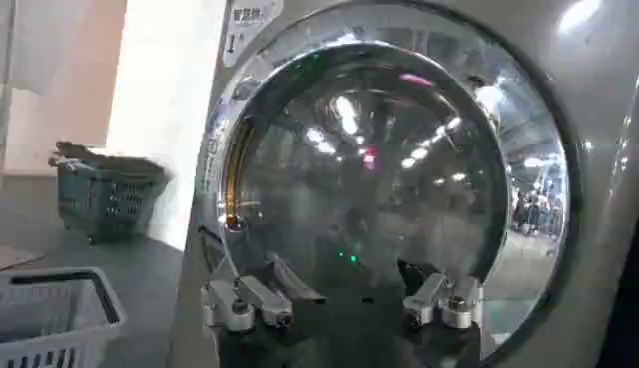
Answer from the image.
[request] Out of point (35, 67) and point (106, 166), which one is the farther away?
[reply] Looks like point (106, 166).
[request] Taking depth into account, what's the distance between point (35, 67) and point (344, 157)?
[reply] ~48.1 inches
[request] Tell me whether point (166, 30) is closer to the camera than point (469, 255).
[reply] No.
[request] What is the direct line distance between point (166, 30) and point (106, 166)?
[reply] Somewhere around 29.7 inches.
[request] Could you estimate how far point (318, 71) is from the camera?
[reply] Approximately 21.4 inches.
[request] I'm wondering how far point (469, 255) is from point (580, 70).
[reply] Around 11.1 inches.
